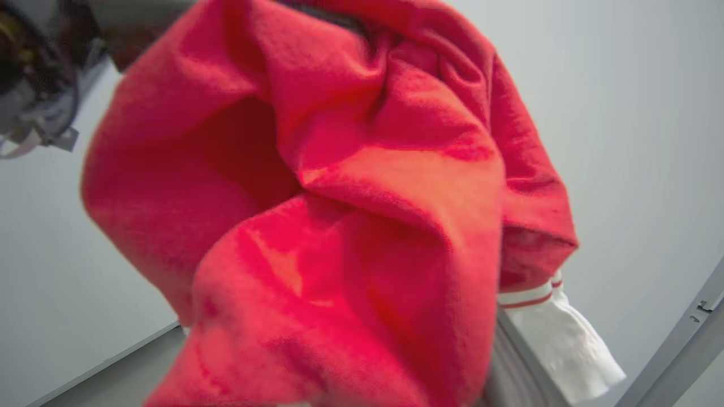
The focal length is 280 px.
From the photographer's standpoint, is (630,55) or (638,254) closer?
(630,55)

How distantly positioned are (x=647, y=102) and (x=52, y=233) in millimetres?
929

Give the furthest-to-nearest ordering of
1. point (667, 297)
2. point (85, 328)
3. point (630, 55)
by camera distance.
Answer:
point (85, 328)
point (667, 297)
point (630, 55)

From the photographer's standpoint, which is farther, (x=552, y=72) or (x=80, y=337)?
(x=80, y=337)

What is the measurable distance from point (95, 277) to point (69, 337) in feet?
0.386

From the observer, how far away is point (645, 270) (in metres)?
0.450

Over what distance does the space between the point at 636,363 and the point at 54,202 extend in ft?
3.316

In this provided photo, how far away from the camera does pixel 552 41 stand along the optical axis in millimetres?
421

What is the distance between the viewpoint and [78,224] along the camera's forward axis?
43.7cm

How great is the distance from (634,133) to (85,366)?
1059mm

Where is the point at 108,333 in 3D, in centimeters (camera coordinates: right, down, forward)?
(-51.1, 26.4, 53.9)

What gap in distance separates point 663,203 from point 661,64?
0.214 meters

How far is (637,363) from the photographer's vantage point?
0.476 m

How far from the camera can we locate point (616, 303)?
47.5 centimetres

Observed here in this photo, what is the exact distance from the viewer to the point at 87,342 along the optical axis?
0.505 m

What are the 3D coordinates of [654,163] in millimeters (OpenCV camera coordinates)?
(456, -63, 413)

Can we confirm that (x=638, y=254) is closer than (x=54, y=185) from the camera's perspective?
No

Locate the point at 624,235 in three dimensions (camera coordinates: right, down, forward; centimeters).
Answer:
(44.4, 5.4, 45.4)

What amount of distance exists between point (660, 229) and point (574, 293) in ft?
0.560

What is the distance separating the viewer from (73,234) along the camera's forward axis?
17.09 inches

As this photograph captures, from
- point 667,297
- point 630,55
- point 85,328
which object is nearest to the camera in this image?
point 630,55

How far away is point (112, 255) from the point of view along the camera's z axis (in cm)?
50.1

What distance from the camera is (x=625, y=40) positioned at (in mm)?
384
